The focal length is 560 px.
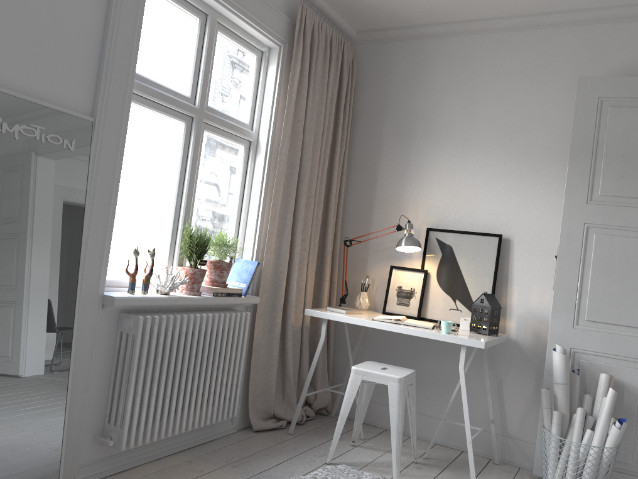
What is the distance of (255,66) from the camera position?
11.1ft

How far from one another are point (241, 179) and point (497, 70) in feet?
6.00

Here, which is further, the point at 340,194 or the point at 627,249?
the point at 340,194

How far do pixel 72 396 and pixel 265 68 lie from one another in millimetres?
2143

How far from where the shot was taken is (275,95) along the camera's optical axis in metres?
3.41

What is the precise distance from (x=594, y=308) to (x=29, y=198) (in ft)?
9.50

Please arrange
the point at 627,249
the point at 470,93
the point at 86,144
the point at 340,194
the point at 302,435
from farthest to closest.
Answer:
the point at 340,194 → the point at 470,93 → the point at 302,435 → the point at 627,249 → the point at 86,144

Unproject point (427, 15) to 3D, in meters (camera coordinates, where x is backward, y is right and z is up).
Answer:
(-3.70, 0.72, 1.49)

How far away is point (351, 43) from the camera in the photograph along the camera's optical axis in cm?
419

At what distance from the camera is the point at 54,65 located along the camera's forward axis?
2144mm

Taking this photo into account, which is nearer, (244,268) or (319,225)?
(244,268)

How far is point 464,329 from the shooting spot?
3.36m

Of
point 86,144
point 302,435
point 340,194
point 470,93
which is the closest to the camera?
point 86,144

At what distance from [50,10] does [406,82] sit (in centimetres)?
249

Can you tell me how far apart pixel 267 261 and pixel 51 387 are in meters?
1.47

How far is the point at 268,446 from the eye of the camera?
3.17 metres

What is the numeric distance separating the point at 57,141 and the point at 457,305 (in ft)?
8.20

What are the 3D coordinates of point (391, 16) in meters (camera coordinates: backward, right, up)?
(-3.78, 0.49, 1.52)

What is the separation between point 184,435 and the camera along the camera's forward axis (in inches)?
118

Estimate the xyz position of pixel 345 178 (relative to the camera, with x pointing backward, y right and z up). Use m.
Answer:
(-4.03, 0.19, 0.44)

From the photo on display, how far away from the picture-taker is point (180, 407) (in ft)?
9.04

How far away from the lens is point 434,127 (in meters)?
3.83

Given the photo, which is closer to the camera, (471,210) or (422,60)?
(471,210)
